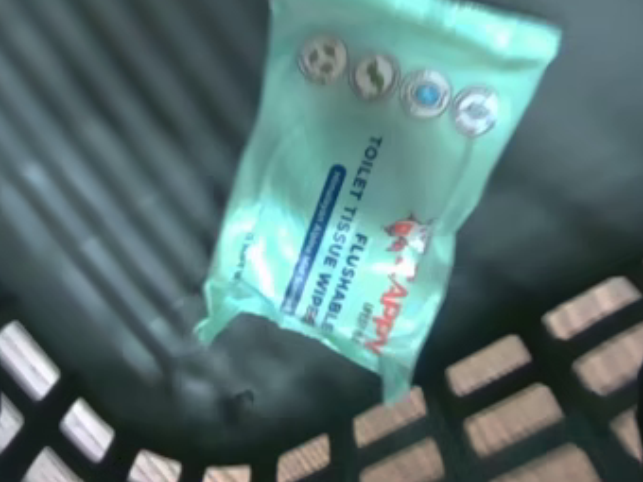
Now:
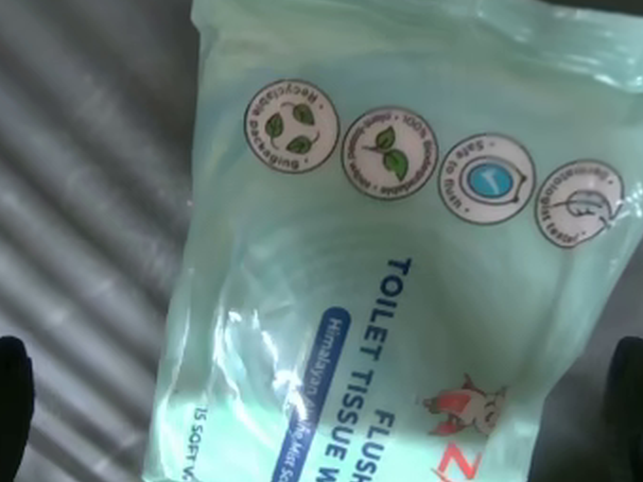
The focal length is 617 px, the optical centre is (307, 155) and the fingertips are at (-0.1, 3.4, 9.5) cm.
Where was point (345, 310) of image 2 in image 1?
[343, 166]
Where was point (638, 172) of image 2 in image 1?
[507, 96]
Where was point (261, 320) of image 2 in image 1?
[295, 171]
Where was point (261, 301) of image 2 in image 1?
[296, 160]
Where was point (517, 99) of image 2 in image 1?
[444, 53]
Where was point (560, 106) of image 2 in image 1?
[466, 58]
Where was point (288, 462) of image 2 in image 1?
[300, 270]
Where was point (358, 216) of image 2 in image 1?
[354, 110]
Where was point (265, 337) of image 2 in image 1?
[296, 182]
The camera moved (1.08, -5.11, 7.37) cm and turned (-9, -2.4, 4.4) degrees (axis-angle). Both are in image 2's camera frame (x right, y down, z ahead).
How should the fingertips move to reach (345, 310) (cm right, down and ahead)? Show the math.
Same point in image 1: (343, 166)
Lens distortion: small
Without the rotation = (343, 166) rotated by (9, 2.4, -4.4) degrees = (367, 65)
Disparity in y = 65 - 310 = -245 px
Pixels from centre = 65 - 155 = -90 px
Depth = (focal length · move down - pixels from centre · move ahead) / disparity = (617 · (-5.11) - (-90) · 7.37) / (-245) = (-3152.87 - (-663.3)) / (-245) = -2489.57 / (-245) = 10.2 cm
Right of the camera = (x - centre x) · depth / focal length = (345 - 307) · 10.2 / 617 = 0.6 cm
Down from the camera = (y - centre y) · depth / focal length = (310 - 155) · 10.2 / 617 = 2.6 cm
Offset = (right, down, depth) - fingertips = (0.6, 2.6, 10.2) - (-0.1, 3.4, 9.5) = (0.7, -0.8, 0.7) cm
Would closing now pinch that exact spot? maybe
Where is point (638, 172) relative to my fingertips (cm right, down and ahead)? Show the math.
Same point in image 1: (507, 96)
Lens distortion: small
Without the rotation = (507, 96) rotated by (9, 2.4, -4.4) degrees = (533, -23)
Disparity in y = -23 - 172 = -195 px
Pixels from centre = -23 - 155 = -178 px
Depth = (focal length · move down - pixels from centre · move ahead) / disparity = (617 · (-5.11) - (-178) · 7.37) / (-195) = (-3152.87 - (-1311.86)) / (-195) = -1841.01 / (-195) = 9.4 cm
Right of the camera = (x - centre x) · depth / focal length = (638 - 307) · 9.4 / 617 = 5.0 cm
Down from the camera = (y - centre y) · depth / focal length = (172 - 155) · 9.4 / 617 = 0.3 cm
Offset = (right, down, depth) - fingertips = (5.0, 0.3, 9.4) - (-0.1, 3.4, 9.5) = (5.1, -3.1, -0.1) cm
Would closing now pinch that exact spot? no
